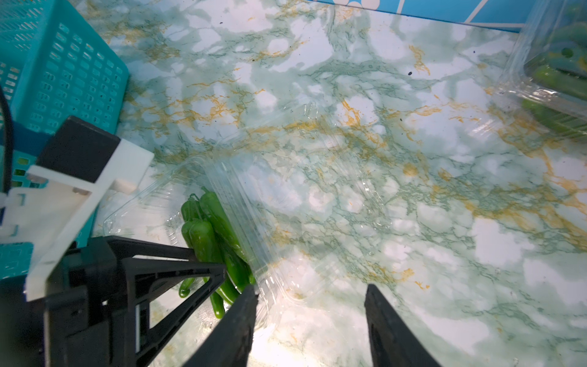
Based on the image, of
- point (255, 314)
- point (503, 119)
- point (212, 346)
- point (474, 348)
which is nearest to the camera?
point (212, 346)

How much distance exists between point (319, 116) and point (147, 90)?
25.9 centimetres

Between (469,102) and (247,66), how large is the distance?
27.7 centimetres

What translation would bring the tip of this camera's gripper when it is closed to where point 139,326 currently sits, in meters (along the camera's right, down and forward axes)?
(-0.106, 0.037, 0.036)

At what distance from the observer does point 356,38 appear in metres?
0.265

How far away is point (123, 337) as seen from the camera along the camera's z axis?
0.398ft

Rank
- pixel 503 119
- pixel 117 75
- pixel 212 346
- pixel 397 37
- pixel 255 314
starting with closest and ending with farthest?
pixel 212 346
pixel 255 314
pixel 503 119
pixel 397 37
pixel 117 75

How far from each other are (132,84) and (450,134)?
0.436 metres

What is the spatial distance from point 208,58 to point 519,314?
0.452 metres

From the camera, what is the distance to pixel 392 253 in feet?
0.710

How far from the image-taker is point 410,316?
20.5 cm

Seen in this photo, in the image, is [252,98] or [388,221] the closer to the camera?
[388,221]

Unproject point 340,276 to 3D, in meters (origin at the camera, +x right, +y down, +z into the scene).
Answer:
(0.039, 0.096, 0.219)

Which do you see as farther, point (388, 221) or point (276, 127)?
point (276, 127)

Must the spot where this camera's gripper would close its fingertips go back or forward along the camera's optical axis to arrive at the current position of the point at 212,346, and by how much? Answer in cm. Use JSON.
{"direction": "back", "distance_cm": 3.4}

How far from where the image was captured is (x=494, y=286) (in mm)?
199

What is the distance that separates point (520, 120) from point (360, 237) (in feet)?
0.688

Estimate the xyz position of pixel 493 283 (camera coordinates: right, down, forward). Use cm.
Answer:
(18.5, 9.4, 20.0)

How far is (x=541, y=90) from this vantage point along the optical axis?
198mm

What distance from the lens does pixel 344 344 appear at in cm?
20.8

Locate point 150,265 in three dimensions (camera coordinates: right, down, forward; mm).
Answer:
(-104, 54, 138)

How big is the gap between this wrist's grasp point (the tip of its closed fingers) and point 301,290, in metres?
0.141

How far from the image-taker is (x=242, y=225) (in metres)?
0.242

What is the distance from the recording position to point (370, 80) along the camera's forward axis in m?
0.253

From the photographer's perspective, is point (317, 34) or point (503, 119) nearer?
point (503, 119)

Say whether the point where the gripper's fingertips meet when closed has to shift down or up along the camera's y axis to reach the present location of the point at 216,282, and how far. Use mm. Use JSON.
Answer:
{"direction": "down", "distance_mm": 35}

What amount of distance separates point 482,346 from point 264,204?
0.820ft
